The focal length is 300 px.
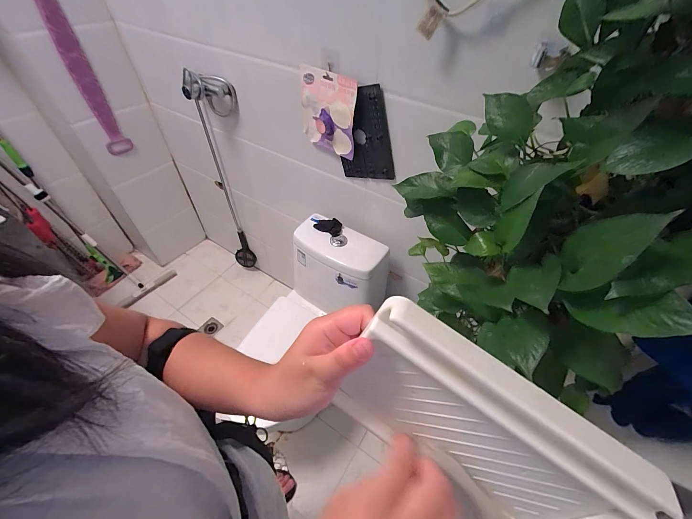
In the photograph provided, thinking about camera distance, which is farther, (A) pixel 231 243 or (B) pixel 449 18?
(A) pixel 231 243

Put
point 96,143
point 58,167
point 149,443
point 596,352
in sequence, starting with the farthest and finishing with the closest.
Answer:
point 58,167, point 96,143, point 596,352, point 149,443

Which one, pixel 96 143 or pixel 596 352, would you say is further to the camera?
pixel 96 143

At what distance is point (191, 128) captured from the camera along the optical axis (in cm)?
139.9

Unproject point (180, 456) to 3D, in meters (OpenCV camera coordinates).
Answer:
(-0.115, 0.136, 0.205)

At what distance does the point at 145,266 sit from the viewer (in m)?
1.986

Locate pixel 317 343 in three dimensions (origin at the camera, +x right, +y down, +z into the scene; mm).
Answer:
(-24, 70, 247)

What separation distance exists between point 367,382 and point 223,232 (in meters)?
1.854

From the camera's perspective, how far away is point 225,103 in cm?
111.4

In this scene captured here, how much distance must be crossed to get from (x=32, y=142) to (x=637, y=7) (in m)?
2.235

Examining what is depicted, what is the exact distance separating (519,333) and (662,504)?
17.7cm

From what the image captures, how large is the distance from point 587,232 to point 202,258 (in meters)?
2.139

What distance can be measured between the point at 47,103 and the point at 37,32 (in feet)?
1.014

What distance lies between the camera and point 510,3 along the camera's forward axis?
53.5 centimetres

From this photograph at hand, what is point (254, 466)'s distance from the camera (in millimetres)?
366

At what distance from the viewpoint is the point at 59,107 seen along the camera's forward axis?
4.177ft

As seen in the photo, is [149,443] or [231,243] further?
[231,243]

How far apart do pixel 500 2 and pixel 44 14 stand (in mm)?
1531

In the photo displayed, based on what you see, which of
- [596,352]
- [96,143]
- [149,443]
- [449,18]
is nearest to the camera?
[149,443]

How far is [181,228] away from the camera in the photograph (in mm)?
1917

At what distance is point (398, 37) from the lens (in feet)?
2.253

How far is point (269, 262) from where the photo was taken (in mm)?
1832

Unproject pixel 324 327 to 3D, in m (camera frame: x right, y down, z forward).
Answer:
(-0.018, 0.057, 0.251)
